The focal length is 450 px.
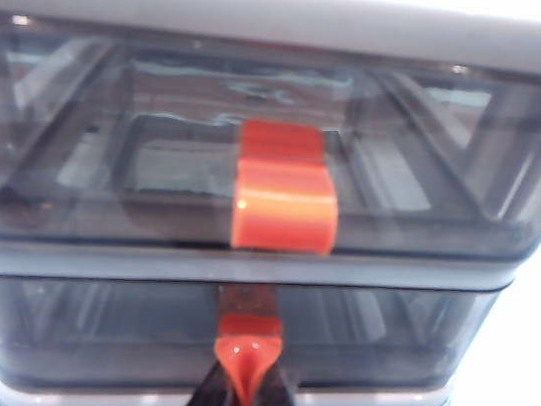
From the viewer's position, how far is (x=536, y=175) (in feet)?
0.30

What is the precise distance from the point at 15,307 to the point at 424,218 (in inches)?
3.59

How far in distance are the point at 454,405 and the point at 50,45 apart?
0.20 meters

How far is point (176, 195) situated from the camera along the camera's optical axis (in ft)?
0.28

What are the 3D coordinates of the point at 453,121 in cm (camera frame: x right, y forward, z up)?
(3.4, 8.3, 1.5)

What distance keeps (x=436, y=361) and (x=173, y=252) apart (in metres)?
0.08

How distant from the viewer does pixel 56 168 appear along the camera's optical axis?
0.08 meters

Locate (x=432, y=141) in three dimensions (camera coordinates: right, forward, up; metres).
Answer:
(0.031, 0.085, 0.012)

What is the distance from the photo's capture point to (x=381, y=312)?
0.11 m

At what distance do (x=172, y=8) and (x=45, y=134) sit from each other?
3.2 centimetres

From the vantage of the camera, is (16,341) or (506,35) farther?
(16,341)

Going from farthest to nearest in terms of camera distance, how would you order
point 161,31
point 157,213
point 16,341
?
point 16,341, point 157,213, point 161,31

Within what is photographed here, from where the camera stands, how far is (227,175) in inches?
3.36

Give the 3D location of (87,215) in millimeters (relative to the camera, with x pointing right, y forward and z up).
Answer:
(-35, 88, -2)

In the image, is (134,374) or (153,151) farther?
(134,374)

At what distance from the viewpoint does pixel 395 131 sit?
0.08 meters

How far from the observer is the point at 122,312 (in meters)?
0.11

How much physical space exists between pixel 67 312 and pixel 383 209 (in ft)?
0.24

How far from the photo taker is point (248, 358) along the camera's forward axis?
0.10 m

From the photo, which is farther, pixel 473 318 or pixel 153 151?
pixel 473 318

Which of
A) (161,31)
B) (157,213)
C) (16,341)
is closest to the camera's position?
(161,31)

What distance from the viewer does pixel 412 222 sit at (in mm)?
96
